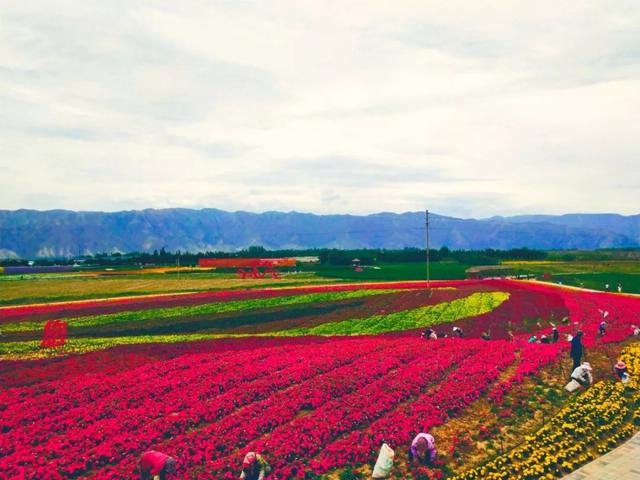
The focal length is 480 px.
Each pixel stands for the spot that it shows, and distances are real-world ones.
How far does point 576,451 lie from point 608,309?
3407 cm

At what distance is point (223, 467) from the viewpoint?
1593cm

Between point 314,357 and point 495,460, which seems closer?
point 495,460

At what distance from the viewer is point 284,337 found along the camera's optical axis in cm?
3744

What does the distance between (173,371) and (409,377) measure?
1295cm

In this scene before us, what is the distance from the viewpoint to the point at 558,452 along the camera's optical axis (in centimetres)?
1752

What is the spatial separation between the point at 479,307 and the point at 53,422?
4250cm

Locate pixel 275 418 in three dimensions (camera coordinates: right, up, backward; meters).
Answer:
(-1.81, -7.27, -19.67)

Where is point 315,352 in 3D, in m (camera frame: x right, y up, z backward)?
(-0.28, -7.08, -30.39)

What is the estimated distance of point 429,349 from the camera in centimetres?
3052

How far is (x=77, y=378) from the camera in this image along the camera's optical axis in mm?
25953

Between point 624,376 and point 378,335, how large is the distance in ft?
57.3

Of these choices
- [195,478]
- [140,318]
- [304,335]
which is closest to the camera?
[195,478]

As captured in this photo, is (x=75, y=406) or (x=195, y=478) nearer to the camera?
(x=195, y=478)

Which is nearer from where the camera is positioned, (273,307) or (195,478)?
(195,478)

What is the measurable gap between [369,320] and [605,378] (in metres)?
23.4

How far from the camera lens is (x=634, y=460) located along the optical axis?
674 inches

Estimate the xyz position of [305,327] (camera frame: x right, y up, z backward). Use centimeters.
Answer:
(-132, -794, -4381)

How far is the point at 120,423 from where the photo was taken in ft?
63.4

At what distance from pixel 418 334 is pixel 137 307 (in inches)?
1382

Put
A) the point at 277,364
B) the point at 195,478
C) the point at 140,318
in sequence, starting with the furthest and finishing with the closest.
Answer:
the point at 140,318 → the point at 277,364 → the point at 195,478

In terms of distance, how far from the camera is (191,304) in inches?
2327

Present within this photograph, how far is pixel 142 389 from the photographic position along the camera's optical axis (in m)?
23.4
